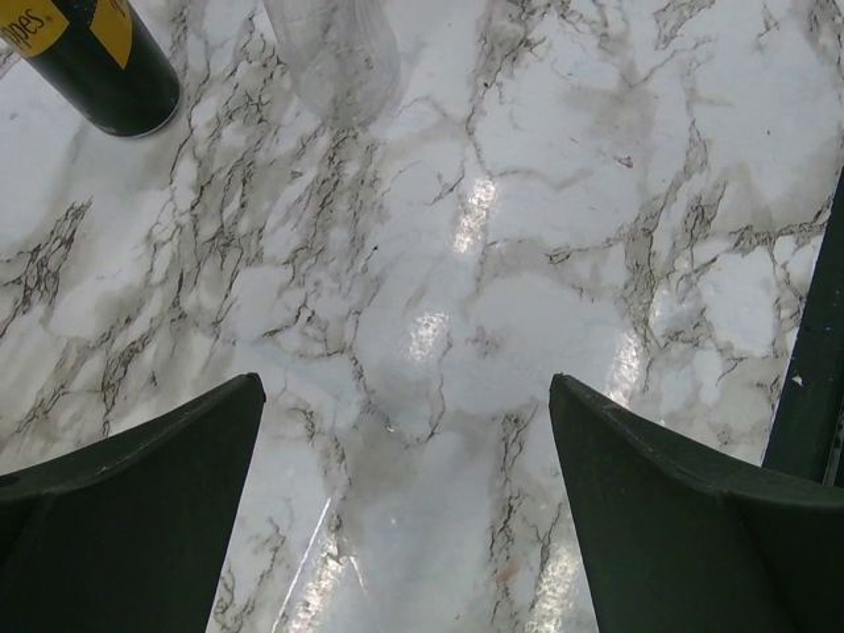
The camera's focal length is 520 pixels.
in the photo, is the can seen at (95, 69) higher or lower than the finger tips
higher

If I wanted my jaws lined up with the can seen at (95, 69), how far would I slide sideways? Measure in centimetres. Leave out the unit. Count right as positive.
-15.2

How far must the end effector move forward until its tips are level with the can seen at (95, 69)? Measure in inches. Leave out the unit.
6.7

